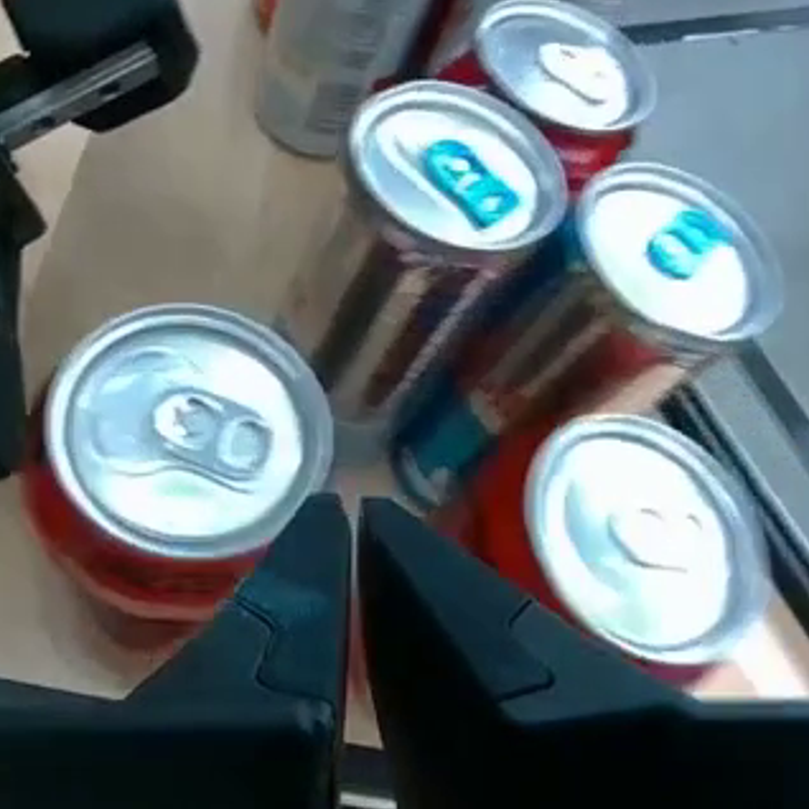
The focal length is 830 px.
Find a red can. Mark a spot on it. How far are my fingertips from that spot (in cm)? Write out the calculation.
Where the fingertips would meet: pixel (370, 538), depth: about 10.9 cm
Red can: pixel (553, 57), depth: about 23.9 cm
Ahead = object depth - fingertip depth = 23.9 - 10.9 = 13.0 cm
Right of the fingertips: about 6.6 cm
Down from the fingertips: about -11.7 cm
Distance = sqrt(ahead^2 + right^2 + down^2) = sqrt(13.0^2 + 6.6^2 + (-11.7)^2) = 18.7 cm
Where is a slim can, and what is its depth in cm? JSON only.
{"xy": [647, 291], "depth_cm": 19.0}
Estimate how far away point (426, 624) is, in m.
0.07
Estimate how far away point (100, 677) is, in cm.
25.3
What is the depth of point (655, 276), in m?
0.19
